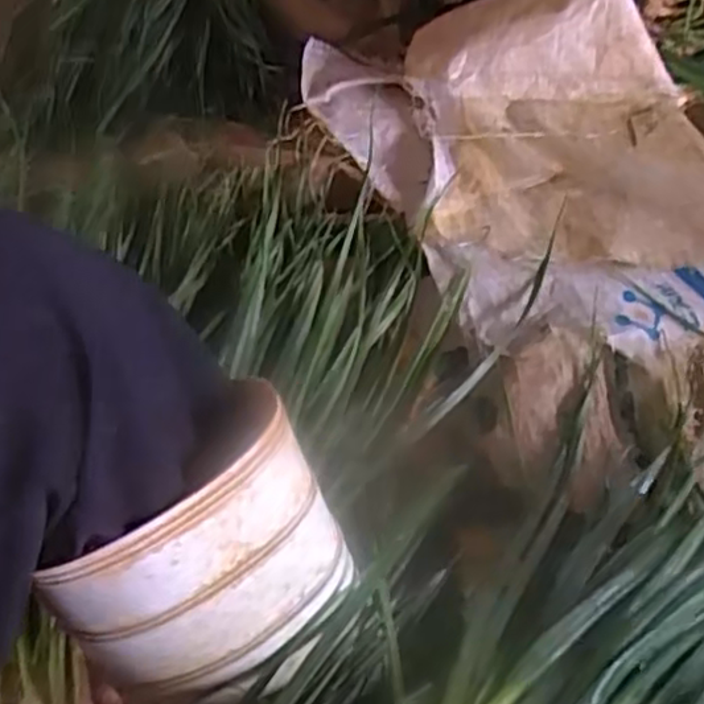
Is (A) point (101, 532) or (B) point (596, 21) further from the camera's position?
(B) point (596, 21)

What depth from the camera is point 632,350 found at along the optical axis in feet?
2.620

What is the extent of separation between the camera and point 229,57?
1.081 metres

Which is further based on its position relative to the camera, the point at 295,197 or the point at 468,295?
the point at 295,197

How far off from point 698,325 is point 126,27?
2.755 ft

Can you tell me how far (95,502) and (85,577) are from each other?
50 mm

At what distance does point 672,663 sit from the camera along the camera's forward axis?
0.485m

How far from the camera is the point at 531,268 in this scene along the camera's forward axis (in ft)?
2.768

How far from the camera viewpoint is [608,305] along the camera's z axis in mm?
816

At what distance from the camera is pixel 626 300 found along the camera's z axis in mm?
817

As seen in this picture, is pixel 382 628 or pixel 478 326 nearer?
pixel 382 628

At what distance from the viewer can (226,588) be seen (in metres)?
0.426

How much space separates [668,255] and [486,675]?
0.551m

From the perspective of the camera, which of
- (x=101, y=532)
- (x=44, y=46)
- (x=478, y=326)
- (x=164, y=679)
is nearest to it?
(x=101, y=532)

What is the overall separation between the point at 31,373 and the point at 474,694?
272 millimetres

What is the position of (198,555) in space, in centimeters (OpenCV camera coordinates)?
(-7.1, 9.5, 41.4)

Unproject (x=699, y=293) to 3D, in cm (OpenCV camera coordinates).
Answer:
(34.8, -5.8, 84.0)

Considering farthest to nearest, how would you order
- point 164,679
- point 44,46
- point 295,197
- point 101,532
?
point 44,46 > point 295,197 > point 164,679 > point 101,532

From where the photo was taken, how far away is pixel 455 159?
0.959m

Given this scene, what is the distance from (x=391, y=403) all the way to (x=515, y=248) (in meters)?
0.217

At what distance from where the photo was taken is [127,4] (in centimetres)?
116.9

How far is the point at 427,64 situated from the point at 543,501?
0.522 m

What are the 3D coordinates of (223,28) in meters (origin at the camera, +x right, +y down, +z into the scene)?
(-0.168, -0.424, 1.111)
